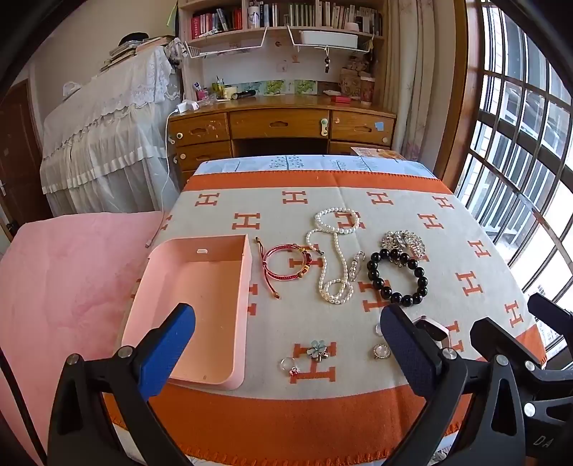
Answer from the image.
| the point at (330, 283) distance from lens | 27 cm |
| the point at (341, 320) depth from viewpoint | 24 cm |
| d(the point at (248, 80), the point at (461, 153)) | 136 cm |
